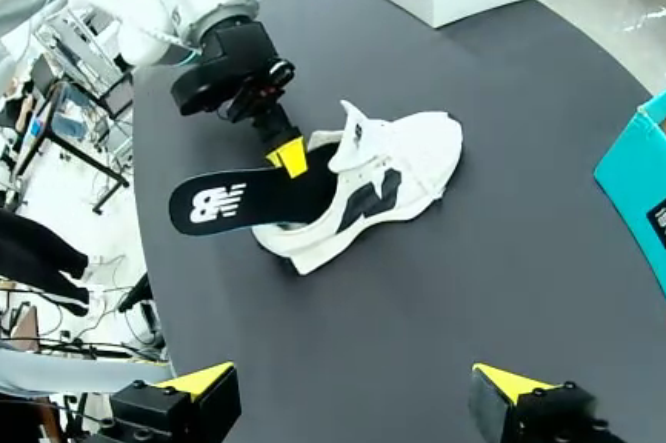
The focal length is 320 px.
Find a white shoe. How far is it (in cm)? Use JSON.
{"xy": [396, 166], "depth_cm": 35.5}
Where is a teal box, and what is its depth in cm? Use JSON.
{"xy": [628, 169], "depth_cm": 28.5}
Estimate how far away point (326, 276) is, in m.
0.410
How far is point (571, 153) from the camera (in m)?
0.380
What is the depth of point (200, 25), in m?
0.246
